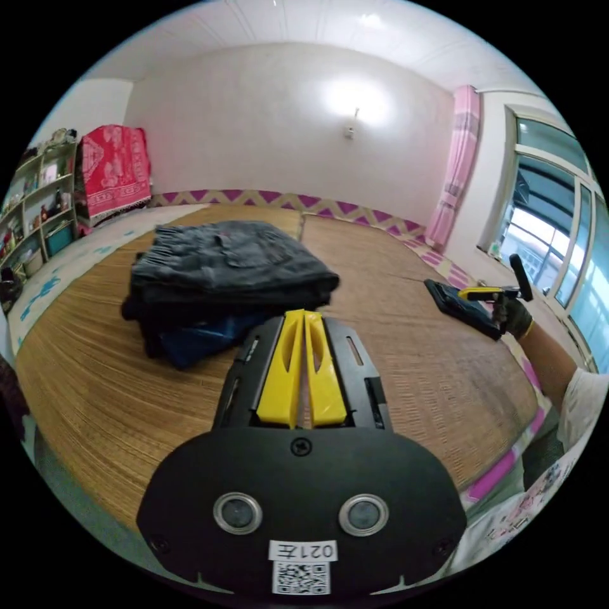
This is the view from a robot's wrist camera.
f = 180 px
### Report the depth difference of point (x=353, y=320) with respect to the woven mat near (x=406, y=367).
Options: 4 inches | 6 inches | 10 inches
4 inches

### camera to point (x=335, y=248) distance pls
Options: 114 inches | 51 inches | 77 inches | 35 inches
35 inches

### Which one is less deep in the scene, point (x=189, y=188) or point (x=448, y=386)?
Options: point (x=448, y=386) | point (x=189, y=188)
point (x=448, y=386)

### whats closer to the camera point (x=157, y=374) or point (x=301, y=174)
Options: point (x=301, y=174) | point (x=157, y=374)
point (x=157, y=374)

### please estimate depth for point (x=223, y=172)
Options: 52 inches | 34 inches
52 inches

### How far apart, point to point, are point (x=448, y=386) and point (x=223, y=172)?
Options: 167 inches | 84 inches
84 inches

